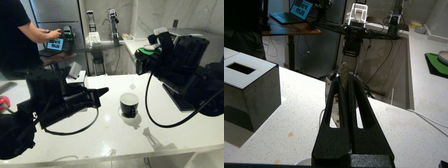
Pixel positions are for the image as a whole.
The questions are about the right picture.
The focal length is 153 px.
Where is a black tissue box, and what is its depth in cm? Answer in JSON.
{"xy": [240, 92], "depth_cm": 33.8}
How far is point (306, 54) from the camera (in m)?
1.792
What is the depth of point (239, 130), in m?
0.420
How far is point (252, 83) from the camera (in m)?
0.356
